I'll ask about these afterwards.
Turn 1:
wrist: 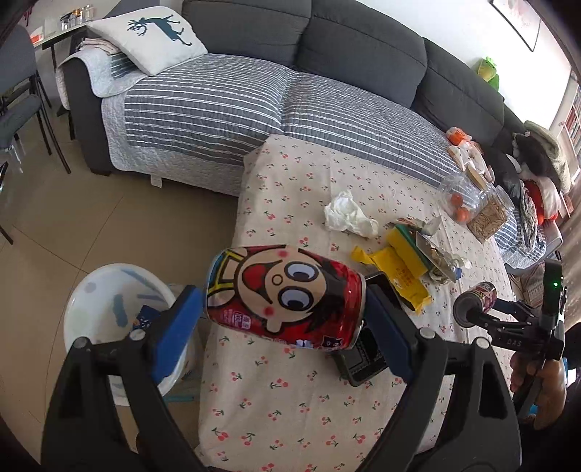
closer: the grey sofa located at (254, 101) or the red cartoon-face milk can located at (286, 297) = red cartoon-face milk can
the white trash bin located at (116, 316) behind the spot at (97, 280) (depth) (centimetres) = 6.4
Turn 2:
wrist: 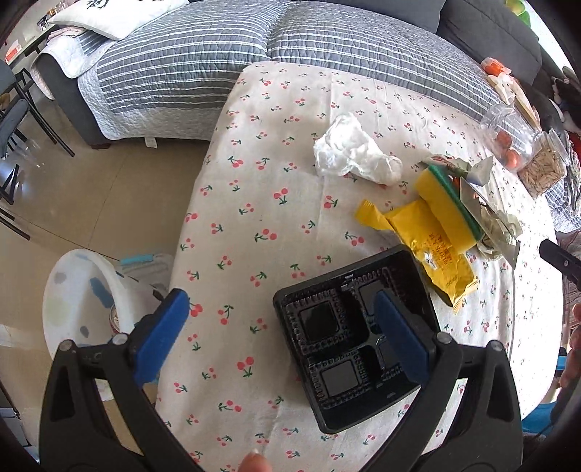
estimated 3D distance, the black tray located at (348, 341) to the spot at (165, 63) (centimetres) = 54.8
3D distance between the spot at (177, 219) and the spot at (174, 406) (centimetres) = 48.2
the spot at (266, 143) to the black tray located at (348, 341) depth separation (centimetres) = 8.2
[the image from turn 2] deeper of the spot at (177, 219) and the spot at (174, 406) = spot at (177, 219)
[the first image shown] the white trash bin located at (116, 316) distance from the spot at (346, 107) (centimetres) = 73.0
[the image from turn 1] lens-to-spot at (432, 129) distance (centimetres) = 71.6
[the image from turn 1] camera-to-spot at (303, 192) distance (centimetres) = 37.9
